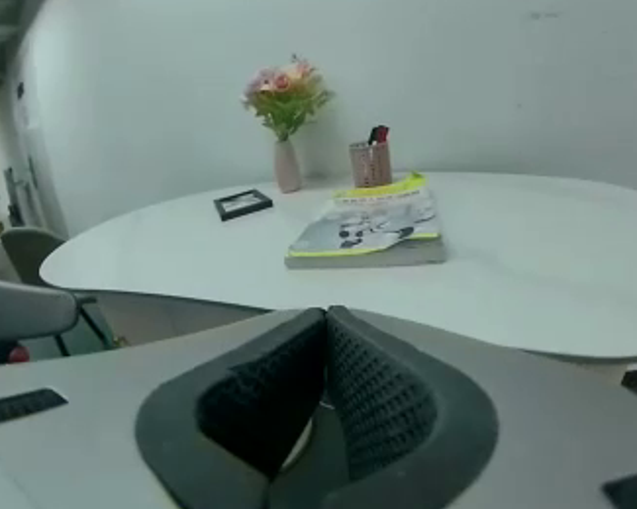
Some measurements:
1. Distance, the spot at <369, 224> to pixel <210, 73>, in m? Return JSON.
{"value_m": 0.802}
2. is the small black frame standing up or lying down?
lying flat
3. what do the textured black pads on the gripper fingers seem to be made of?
rubber or soft plastic
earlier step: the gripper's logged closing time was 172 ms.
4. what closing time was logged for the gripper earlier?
the logged closing time was 172 ms.
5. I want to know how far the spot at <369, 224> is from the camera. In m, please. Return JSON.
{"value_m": 0.415}
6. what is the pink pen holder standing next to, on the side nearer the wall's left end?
it's next to the vase of flowers.
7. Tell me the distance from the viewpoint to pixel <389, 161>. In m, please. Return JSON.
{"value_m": 0.576}
